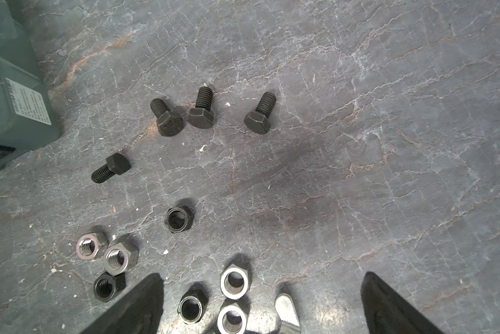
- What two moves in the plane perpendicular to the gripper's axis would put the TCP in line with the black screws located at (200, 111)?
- Left by 51 millimeters, then up by 49 millimeters.
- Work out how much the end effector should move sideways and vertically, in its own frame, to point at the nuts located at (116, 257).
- Left by 130 millimeters, then down by 62 millimeters.
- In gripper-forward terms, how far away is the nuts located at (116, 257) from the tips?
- 73 millimeters.
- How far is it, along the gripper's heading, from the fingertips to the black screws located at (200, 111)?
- 122 millimeters.
